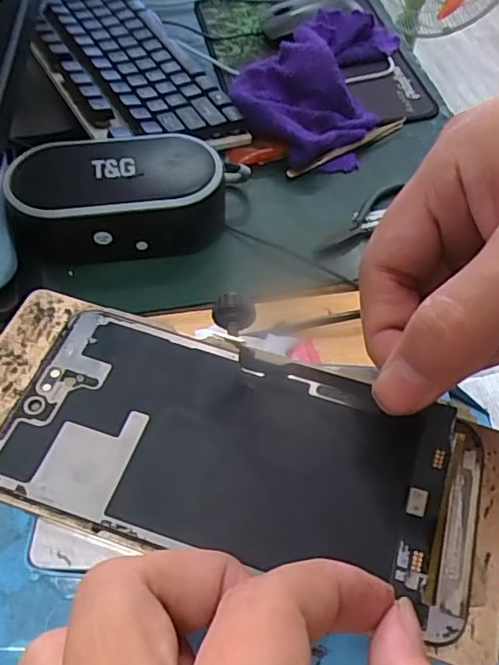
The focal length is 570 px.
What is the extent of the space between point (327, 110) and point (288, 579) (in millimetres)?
426

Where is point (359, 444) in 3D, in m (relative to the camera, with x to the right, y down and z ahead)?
(0.038, 0.039, 0.196)

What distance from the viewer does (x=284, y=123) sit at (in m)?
0.472

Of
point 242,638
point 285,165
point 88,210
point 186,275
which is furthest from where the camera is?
point 285,165

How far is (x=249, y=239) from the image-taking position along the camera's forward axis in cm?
42.9

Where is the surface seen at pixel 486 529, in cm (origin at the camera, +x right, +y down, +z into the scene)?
(7.7, 6.4, 18.3)

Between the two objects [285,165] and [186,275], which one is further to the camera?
[285,165]

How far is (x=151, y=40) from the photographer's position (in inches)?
20.85

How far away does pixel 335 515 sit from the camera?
7.17 inches

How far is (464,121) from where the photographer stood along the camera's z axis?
0.568 ft

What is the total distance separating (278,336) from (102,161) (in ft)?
0.557

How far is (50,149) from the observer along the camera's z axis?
0.407m

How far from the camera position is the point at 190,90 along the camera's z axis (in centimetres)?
49.0

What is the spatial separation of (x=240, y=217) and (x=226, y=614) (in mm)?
350

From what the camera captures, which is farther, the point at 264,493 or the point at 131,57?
the point at 131,57

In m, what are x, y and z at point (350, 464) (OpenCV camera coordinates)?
(0.034, 0.045, 0.192)

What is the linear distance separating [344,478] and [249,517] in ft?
0.112

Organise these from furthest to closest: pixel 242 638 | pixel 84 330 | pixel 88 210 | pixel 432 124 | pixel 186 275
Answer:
pixel 432 124
pixel 186 275
pixel 88 210
pixel 84 330
pixel 242 638

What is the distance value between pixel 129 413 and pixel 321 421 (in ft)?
0.220

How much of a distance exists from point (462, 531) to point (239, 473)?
2.89 inches

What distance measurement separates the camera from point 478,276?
0.155 m

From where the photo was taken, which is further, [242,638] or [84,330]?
[84,330]

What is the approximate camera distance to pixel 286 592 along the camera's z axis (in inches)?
5.09
